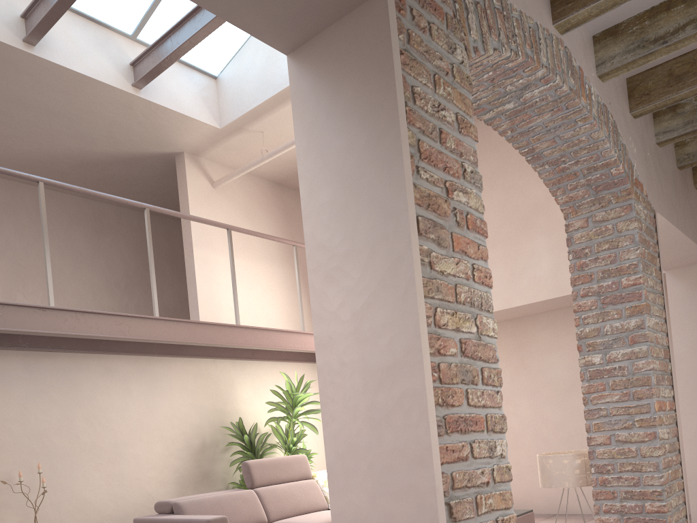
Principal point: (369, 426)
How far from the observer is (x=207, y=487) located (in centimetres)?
630

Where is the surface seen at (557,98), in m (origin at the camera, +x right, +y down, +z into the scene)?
(0.84, -1.46, 2.75)

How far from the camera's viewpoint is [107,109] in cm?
563

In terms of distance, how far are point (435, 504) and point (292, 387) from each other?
199 inches

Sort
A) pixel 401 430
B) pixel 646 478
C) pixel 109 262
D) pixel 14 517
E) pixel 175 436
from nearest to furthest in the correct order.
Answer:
pixel 401 430 < pixel 646 478 < pixel 14 517 < pixel 175 436 < pixel 109 262

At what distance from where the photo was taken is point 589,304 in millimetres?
3539

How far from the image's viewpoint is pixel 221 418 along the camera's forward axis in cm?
651

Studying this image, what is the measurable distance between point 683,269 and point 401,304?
455 centimetres

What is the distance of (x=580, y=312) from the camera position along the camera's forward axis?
11.8 feet

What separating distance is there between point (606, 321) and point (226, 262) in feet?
15.2

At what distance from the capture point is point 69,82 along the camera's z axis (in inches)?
204

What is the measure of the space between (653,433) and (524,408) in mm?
3700

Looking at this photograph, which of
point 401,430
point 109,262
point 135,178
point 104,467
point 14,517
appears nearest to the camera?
point 401,430

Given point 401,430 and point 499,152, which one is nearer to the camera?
point 401,430

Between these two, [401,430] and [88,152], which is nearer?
[401,430]

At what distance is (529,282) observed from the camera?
6210 mm

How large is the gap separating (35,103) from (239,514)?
404 cm

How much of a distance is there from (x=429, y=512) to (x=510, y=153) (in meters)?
5.67

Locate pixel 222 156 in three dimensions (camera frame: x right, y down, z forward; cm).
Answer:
(-161, -295, 675)

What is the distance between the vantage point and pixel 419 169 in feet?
5.56

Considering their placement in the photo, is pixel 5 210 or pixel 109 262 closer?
pixel 5 210

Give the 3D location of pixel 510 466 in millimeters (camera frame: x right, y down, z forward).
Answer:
(449, 128, 1959)

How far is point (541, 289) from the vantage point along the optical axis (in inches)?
242
